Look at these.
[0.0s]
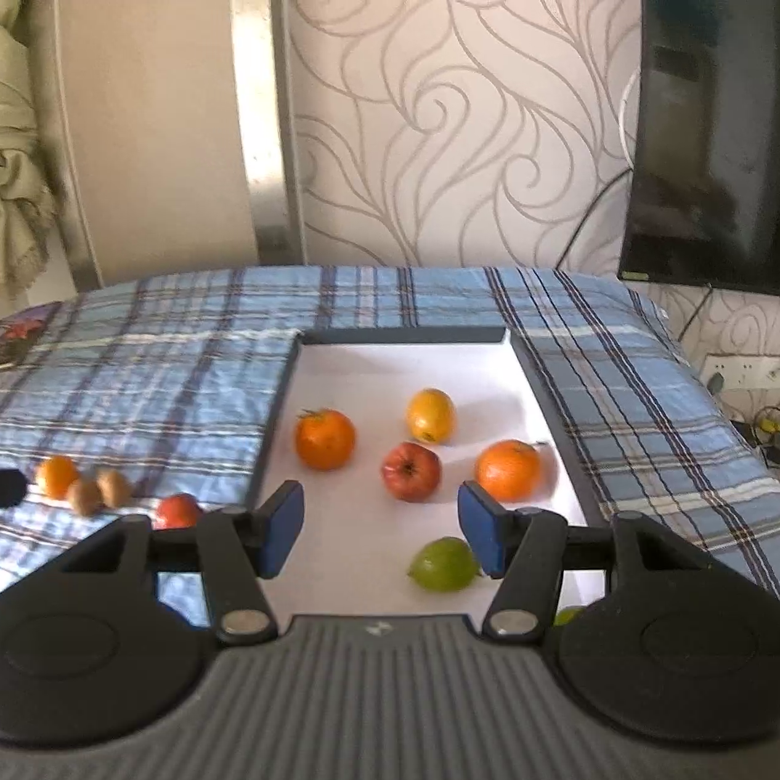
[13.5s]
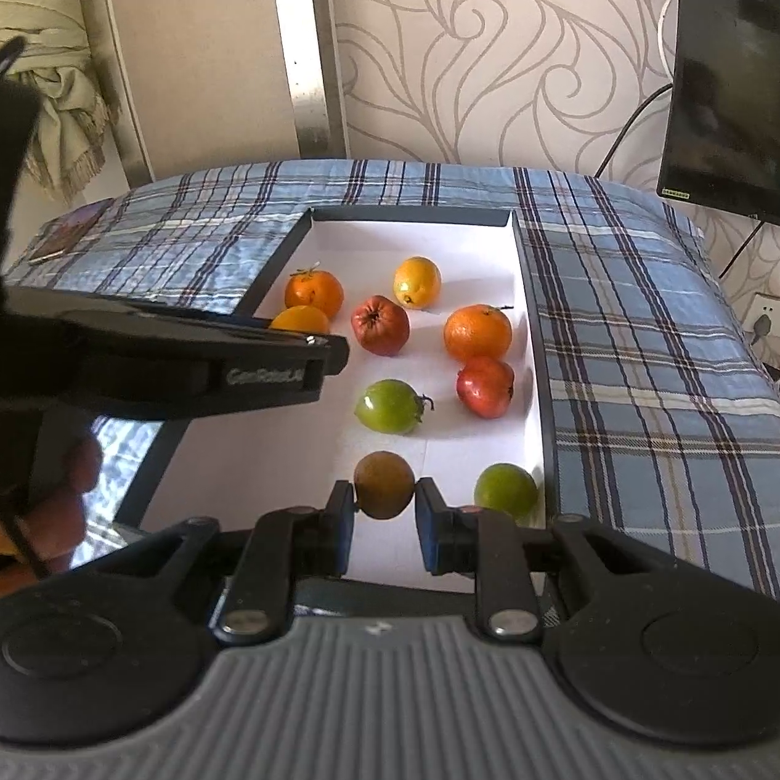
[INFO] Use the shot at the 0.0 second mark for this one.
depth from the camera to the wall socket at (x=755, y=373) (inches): 28.4
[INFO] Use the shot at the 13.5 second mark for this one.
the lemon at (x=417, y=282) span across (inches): 1.2
